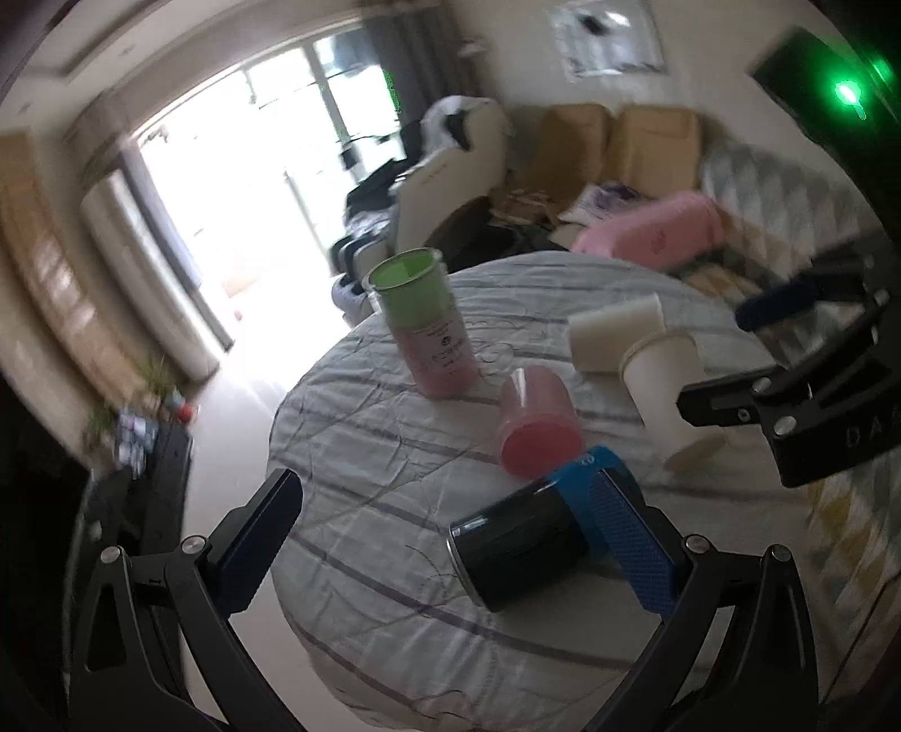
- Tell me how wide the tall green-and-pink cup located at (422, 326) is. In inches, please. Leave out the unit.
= 2.4
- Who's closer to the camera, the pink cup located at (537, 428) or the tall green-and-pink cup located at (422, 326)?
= pink cup
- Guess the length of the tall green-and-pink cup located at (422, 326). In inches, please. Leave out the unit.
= 5.7
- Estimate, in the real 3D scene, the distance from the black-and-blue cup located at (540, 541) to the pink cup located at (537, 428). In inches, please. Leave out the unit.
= 3.1
